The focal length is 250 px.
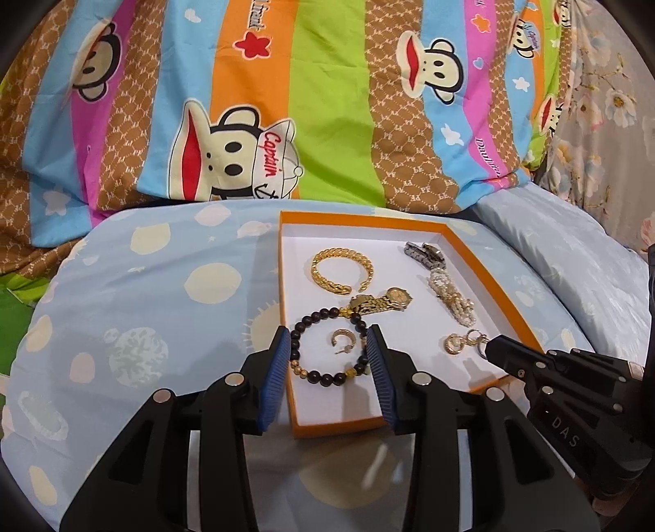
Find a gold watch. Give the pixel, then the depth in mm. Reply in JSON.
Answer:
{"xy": [383, 300], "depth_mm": 211}

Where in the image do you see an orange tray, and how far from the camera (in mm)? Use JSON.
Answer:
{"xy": [360, 219], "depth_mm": 272}

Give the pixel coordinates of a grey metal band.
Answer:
(423,254)

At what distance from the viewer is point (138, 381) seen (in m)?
0.119

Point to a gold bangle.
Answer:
(342,268)

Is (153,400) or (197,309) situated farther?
(197,309)

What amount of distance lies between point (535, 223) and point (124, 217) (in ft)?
2.298

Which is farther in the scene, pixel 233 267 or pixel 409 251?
pixel 409 251

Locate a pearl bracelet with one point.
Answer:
[450, 296]

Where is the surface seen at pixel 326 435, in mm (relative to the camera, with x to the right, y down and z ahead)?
(0, 95, 118)

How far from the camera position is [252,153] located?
34.0 cm

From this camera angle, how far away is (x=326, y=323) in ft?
0.616

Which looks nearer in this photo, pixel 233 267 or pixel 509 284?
pixel 233 267

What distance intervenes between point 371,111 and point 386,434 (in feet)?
1.509

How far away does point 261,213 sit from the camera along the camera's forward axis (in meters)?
0.292

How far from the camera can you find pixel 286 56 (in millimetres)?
325

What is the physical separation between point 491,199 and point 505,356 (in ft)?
1.305

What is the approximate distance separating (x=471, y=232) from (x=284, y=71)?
0.416 metres

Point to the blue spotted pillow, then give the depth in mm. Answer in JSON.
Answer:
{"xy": [164, 307], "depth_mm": 170}

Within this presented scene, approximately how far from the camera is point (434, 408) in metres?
0.061

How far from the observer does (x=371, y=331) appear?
11.5cm

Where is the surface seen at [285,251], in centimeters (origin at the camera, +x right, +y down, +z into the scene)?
(-4.1, -1.4, 24.6)

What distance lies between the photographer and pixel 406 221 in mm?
284
